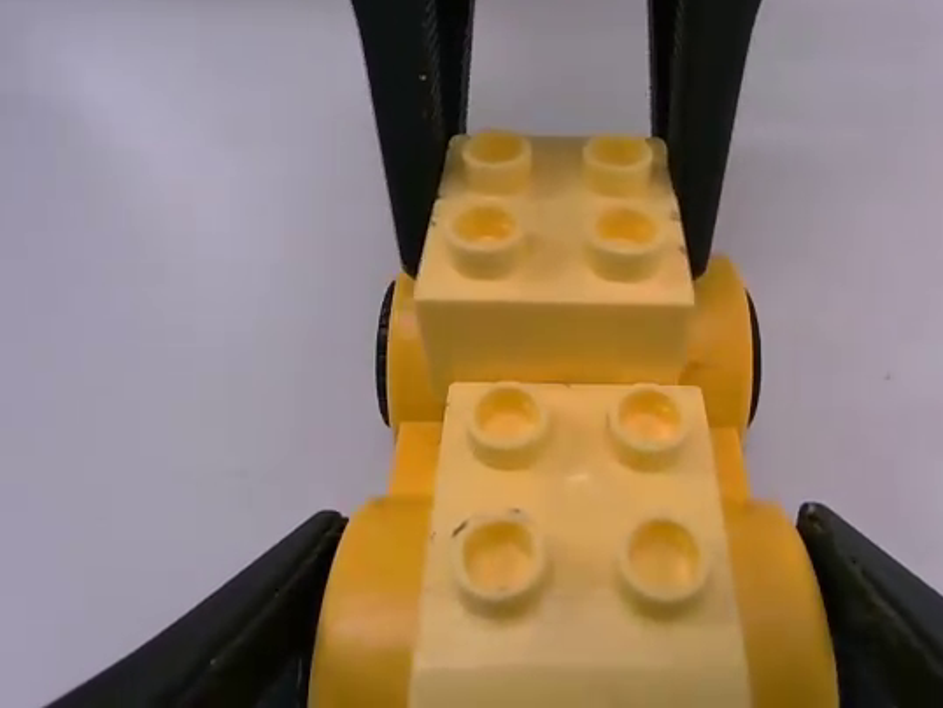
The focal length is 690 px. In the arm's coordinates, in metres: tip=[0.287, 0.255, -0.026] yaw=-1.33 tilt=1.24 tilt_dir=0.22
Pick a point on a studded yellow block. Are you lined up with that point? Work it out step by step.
Studded yellow block: at (558, 330)
Where the gripper would land if it went straight down: (567, 547)
Error right in the image ≈ -0.002 m
Error up in the image ≈ 0.015 m
Image right, in the arm's axes = (cos(yaw), sin(yaw)) = (cos(-1.33), sin(-1.33)) = (0.238, -0.971)
Image up, in the arm's axes = (-sin(yaw), cos(yaw)) = (0.971, 0.238)
Move = error right × image right + error up × image up = -0.002 × (0.238, -0.971) + 0.015 × (0.971, 0.238) = (0.014, 0.006) m
New position = tip + move = (0.287, 0.255) + (0.014, 0.006) = (0.301, 0.261) m
Distance to move = √(0.014² + 0.006²) = 0.015 m
Lined up (within 0.02 m)? 0.015 < 0.02, so yes
